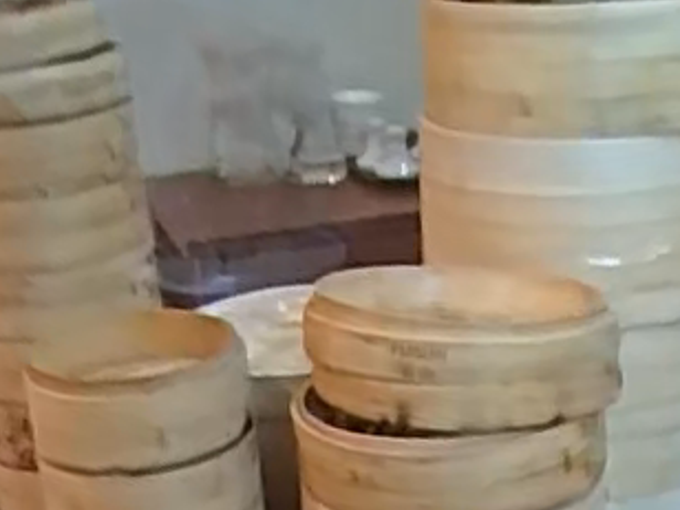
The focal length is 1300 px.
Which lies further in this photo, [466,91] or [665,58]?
[466,91]

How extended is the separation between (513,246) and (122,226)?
0.278 metres

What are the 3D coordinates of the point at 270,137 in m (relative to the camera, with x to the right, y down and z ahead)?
(-0.122, -0.204, 2.277)

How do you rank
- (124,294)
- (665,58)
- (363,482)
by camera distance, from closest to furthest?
(363,482) → (665,58) → (124,294)

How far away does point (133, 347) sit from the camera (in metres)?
0.907

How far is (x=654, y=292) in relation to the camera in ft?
3.015

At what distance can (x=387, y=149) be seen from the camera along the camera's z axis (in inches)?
82.70

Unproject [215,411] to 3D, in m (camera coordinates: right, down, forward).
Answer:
(-0.080, 0.101, 0.826)

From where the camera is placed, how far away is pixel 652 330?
0.928 meters

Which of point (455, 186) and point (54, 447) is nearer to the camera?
point (54, 447)

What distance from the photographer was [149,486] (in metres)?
0.819

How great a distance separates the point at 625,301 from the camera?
2.965ft

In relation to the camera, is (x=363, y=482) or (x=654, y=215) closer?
(x=363, y=482)

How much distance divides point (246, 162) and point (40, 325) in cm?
142.7

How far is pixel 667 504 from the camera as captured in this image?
98.2 centimetres

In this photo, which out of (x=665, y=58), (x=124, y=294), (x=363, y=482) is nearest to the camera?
(x=363, y=482)

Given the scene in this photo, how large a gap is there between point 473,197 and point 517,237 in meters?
0.044

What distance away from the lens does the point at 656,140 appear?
89.2 cm

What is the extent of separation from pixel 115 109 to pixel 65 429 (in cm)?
22.2

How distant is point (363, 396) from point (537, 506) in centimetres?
12.4

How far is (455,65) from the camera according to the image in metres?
0.950

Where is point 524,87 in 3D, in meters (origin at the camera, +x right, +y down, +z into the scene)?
(0.129, -0.117, 0.915)
